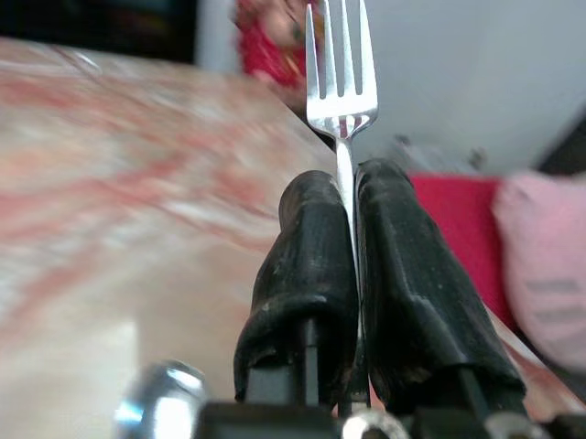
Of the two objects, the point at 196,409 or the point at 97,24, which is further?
the point at 97,24

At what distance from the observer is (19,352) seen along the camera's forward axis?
198mm

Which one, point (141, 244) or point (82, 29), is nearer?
point (141, 244)

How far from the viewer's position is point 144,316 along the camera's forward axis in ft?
0.779

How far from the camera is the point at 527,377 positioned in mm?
279

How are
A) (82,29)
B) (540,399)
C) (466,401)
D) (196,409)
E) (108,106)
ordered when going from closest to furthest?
(466,401)
(196,409)
(540,399)
(108,106)
(82,29)

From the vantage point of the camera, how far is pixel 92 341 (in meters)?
0.215

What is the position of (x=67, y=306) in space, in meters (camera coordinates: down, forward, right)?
(0.057, 0.228, -0.140)

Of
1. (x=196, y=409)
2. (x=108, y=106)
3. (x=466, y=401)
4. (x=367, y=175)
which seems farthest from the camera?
(x=108, y=106)

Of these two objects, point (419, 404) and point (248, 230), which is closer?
point (419, 404)

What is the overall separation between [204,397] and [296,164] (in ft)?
1.041

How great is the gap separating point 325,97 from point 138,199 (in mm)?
246

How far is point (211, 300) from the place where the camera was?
262 millimetres

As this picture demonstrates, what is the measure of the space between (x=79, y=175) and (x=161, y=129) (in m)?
0.150

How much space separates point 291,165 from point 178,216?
176mm

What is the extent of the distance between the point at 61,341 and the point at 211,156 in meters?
0.251

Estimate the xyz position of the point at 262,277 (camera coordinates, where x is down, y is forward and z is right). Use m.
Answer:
(0.012, 0.071, -0.006)

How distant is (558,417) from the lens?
0.207 feet

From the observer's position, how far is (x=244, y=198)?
359 mm

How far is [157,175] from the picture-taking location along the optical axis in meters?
0.351

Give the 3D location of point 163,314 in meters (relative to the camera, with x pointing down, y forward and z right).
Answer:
(0.065, 0.243, -0.085)

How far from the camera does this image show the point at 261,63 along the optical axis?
3.452 ft

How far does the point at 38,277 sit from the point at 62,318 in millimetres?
38
